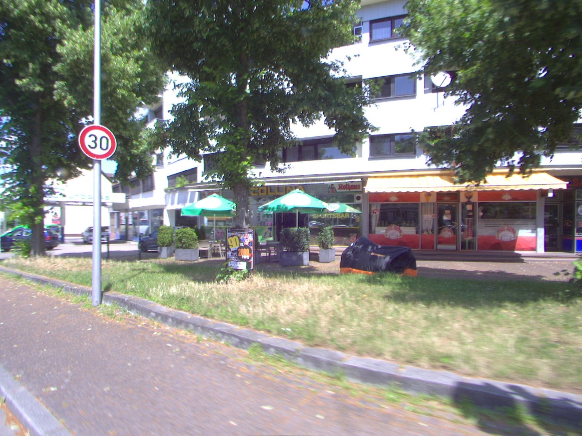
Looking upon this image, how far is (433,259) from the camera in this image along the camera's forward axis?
15283 millimetres

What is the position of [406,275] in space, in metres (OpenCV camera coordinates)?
(2.87, 1.37, 8.94)

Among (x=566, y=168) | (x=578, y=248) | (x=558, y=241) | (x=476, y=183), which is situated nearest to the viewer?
(x=476, y=183)

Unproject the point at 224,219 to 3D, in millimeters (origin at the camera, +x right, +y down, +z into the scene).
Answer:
(-3913, 74, 20986)

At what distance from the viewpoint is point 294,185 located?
57.5 feet

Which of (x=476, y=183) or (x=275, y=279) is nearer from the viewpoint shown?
(x=476, y=183)

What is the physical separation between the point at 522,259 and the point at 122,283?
14677 millimetres

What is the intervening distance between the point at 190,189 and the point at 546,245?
18.7 m

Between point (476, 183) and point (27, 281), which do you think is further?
point (27, 281)

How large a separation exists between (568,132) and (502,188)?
22.7ft

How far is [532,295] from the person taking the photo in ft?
20.9

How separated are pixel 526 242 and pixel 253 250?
43.3 ft

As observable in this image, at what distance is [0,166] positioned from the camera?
12.6 meters

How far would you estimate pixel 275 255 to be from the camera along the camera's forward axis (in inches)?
669

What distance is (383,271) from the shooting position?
8790 millimetres

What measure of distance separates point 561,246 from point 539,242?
158 centimetres

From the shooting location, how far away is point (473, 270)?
11.9 meters

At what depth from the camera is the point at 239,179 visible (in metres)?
7.64

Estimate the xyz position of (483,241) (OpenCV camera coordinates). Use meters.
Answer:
(8.35, 0.98, 15.70)

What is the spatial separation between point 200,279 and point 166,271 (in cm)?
201

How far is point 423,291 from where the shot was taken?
6.70m

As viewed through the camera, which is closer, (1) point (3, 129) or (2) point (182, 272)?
(2) point (182, 272)

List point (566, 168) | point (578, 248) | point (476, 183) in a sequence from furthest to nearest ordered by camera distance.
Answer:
point (578, 248) → point (566, 168) → point (476, 183)
